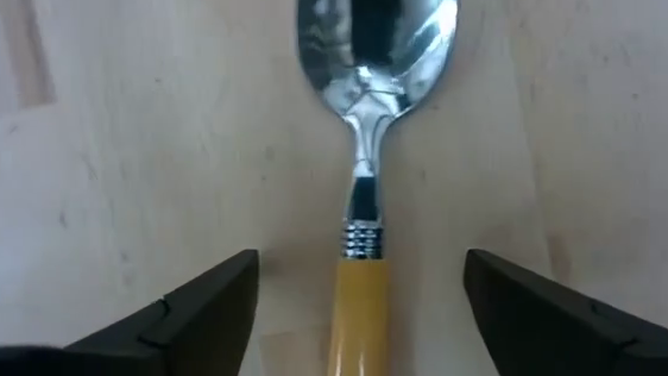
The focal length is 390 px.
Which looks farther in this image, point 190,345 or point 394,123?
point 394,123

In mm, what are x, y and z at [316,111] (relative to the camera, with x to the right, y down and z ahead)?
(-5, -21, 108)

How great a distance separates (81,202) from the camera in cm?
11.1

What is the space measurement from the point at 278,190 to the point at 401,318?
0.164ft

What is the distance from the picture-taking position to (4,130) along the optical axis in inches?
4.38

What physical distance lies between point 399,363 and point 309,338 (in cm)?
2.7

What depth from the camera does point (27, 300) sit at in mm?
112

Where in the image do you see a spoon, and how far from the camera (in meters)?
[365,219], 0.102 meters

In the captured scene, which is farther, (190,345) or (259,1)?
(259,1)

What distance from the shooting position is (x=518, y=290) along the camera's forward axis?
0.08 m

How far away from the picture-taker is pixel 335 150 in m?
0.11

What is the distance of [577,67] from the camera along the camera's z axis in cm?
10.6

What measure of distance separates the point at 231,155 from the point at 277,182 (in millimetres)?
15

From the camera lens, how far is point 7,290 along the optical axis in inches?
4.41

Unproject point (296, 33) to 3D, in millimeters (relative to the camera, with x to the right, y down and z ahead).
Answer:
(-10, -42, 105)

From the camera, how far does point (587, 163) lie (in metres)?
0.11

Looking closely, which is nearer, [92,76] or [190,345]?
[190,345]

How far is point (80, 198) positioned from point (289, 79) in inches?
2.76
